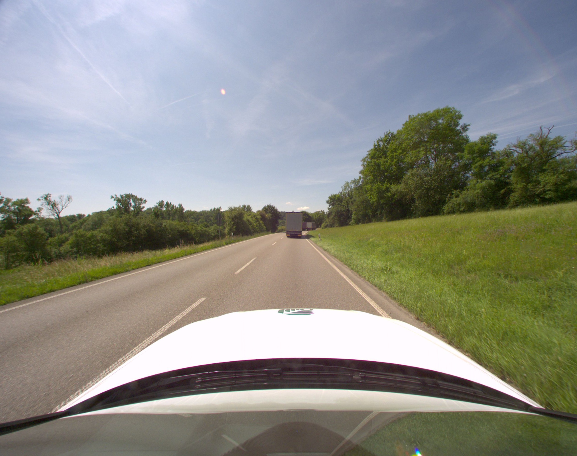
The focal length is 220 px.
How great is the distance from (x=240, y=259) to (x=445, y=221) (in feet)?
47.3

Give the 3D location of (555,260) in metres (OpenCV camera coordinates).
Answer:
(6.42, 0.81, 5.27)

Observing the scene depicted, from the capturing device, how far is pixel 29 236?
26519 millimetres

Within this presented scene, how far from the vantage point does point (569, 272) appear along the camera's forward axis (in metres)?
4.57

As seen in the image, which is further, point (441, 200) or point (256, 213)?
point (256, 213)

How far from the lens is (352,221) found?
65.5 metres

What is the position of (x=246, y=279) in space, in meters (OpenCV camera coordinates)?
(-1.36, 1.56, 6.41)

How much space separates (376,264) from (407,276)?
1679 mm

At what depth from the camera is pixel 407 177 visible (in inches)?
1332

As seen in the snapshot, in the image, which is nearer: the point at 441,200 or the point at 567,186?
the point at 567,186

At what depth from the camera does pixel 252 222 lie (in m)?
42.5

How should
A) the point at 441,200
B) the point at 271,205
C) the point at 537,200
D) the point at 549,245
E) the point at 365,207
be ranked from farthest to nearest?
the point at 271,205, the point at 365,207, the point at 441,200, the point at 537,200, the point at 549,245

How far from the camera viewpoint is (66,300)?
4.81 meters

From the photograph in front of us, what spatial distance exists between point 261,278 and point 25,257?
37.2 metres

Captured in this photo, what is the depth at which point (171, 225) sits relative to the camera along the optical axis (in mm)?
51362

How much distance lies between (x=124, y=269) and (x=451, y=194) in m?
34.8

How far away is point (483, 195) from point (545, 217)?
799 inches

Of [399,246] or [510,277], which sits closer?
[510,277]

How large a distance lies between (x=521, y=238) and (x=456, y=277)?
14.2 feet

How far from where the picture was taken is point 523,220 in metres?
9.54

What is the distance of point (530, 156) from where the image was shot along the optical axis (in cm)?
2049

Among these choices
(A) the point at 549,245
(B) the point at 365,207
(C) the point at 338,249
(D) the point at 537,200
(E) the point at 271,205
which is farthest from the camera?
(E) the point at 271,205

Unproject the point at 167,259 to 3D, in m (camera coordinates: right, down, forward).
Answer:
(-6.09, 1.57, 10.50)
